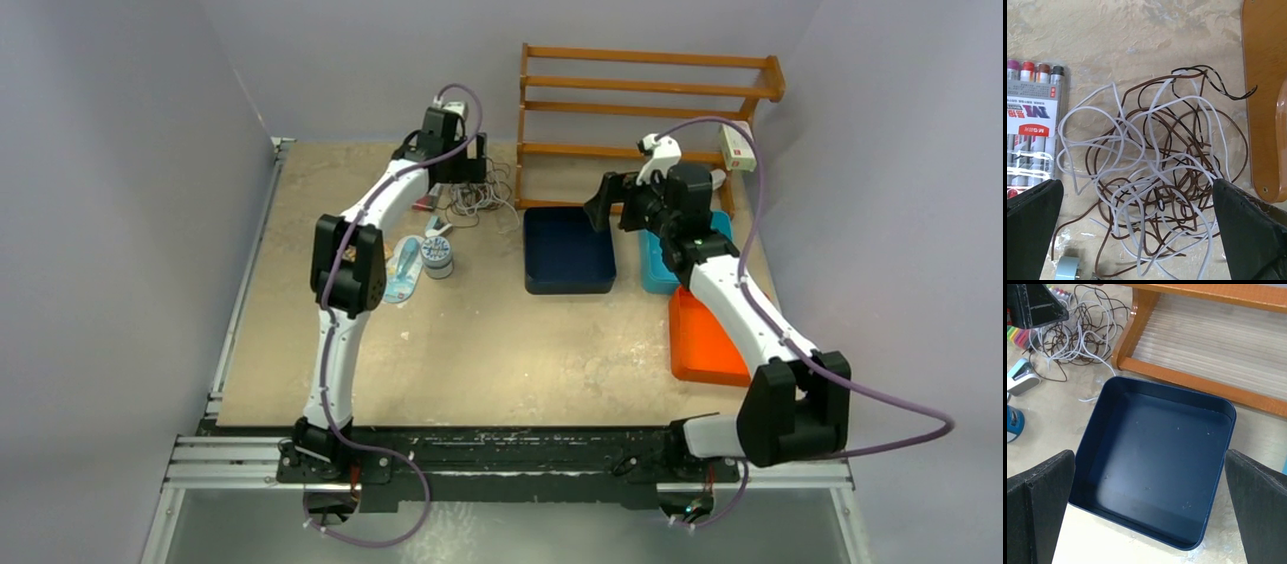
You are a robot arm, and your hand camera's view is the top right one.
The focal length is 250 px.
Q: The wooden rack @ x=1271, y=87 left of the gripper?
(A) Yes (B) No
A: B
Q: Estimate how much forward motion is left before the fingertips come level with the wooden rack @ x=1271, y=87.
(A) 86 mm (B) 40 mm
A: A
